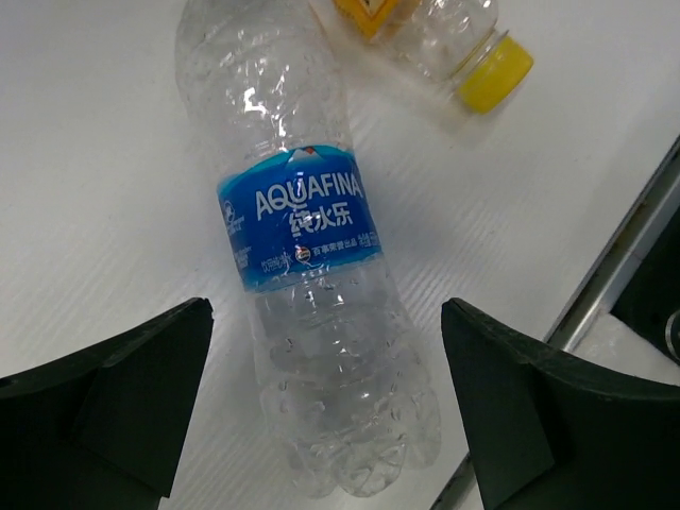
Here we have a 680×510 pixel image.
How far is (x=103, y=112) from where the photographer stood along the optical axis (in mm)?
196

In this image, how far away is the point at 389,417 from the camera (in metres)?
0.14

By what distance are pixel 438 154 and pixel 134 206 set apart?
150mm

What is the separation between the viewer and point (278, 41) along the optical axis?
15.8 centimetres

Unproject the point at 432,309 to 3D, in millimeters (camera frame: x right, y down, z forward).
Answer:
(44, 24, 203)

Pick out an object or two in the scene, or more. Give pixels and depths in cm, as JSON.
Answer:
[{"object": "blue label", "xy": [303, 227], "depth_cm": 14.1}]

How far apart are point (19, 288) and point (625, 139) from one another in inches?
12.21

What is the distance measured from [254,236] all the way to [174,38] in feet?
0.42

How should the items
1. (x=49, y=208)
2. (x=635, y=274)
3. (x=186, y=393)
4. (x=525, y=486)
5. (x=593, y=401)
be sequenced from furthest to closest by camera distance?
(x=635, y=274) → (x=49, y=208) → (x=186, y=393) → (x=525, y=486) → (x=593, y=401)

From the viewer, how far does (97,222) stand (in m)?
0.19

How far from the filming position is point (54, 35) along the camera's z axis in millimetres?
197

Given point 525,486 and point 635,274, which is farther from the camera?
point 635,274

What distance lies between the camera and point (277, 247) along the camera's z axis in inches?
5.57

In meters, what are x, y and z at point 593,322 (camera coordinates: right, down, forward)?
(0.128, 0.031, 0.210)

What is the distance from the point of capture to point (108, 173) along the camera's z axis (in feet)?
0.64

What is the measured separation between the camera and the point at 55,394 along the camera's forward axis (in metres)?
0.07

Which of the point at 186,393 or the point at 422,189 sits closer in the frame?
the point at 186,393

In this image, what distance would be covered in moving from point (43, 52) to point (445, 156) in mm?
201
